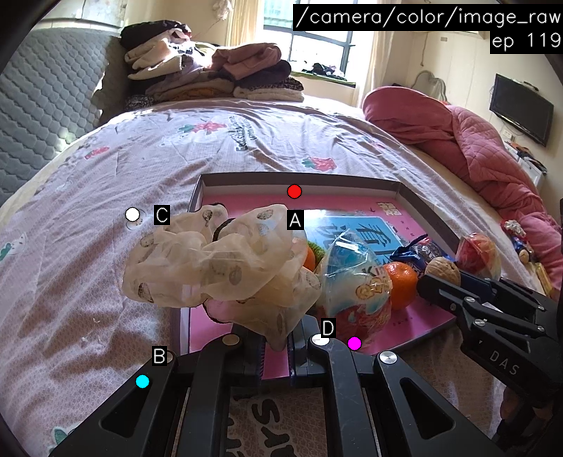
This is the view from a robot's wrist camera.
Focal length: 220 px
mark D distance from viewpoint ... 0.11 m
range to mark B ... 0.05 m
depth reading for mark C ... 0.20 m
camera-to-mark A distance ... 0.27 m
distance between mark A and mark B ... 0.26 m
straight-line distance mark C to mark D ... 0.25 m
